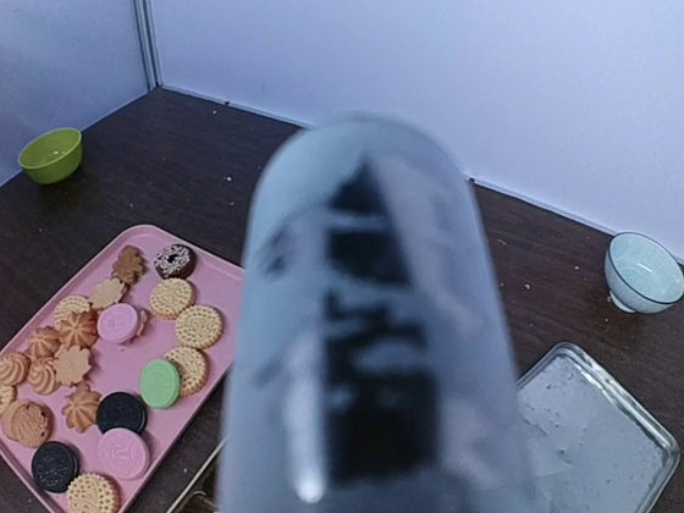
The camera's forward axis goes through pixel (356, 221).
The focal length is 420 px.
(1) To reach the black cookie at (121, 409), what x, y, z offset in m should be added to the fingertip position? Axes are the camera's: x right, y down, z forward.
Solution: -0.202, 0.106, 0.196
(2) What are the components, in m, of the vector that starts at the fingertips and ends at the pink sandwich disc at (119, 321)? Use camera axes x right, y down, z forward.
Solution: -0.230, 0.043, 0.253
